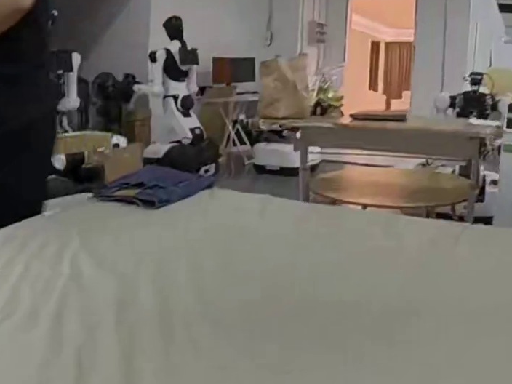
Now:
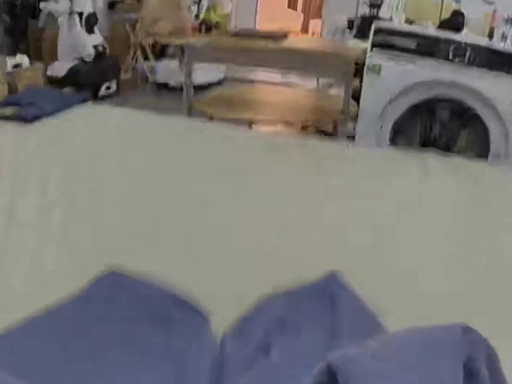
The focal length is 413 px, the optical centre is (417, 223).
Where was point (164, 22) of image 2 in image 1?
[280, 105]
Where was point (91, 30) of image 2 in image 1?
[187, 113]
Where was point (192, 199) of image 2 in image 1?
[391, 303]
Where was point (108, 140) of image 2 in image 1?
[256, 231]
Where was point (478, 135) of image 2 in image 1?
out of view
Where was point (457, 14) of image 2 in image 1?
out of view
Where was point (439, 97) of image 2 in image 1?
out of view
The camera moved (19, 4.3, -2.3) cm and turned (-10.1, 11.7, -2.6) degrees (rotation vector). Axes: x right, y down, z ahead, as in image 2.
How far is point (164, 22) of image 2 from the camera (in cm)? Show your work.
Same point in image 1: (280, 105)
Lens distortion: too large to triangulate
Estimated depth: about 128.3 cm
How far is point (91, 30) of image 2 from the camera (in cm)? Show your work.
Same point in image 1: (187, 113)
Lens distortion: too large to triangulate
Estimated depth: about 264.0 cm
